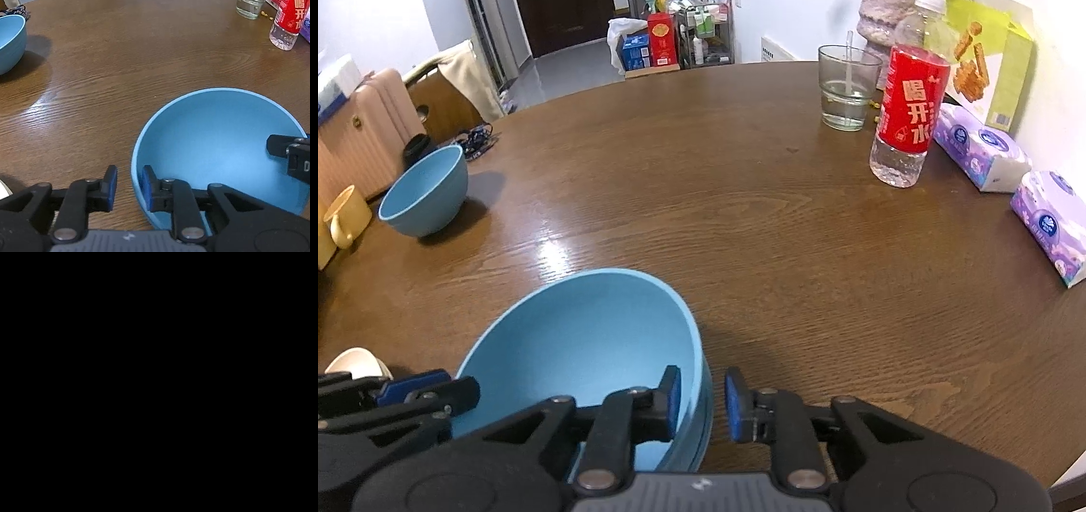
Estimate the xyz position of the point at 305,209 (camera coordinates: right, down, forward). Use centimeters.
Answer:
(20.8, 11.4, 22.9)

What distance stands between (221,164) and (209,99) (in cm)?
6.8

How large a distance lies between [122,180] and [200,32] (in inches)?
13.16

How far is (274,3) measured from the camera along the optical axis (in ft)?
1.742

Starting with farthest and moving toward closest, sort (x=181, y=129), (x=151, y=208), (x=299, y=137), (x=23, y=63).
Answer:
1. (x=23, y=63)
2. (x=181, y=129)
3. (x=299, y=137)
4. (x=151, y=208)

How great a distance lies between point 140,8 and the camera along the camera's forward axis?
46.4 cm

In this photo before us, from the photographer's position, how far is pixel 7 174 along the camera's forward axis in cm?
23.3

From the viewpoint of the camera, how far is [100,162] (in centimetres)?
25.4

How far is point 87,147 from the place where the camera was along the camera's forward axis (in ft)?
0.867

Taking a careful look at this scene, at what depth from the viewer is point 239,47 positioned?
1.314 feet

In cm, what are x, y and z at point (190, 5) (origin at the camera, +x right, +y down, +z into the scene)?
(9.6, -29.9, 48.6)

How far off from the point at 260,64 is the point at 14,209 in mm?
430

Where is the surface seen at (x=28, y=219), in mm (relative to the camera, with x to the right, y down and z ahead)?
(-41, 32, 58)

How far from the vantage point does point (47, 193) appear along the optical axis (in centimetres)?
8.1

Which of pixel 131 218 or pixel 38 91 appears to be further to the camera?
pixel 38 91

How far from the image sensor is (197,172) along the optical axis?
213mm

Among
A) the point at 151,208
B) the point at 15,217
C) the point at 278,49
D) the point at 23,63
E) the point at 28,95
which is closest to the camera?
the point at 15,217

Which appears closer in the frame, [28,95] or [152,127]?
[152,127]

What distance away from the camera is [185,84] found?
0.332 metres

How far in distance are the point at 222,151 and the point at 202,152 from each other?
0.021 meters

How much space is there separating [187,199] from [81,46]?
37.3cm

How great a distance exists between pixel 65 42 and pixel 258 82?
372 mm

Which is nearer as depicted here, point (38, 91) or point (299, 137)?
point (299, 137)
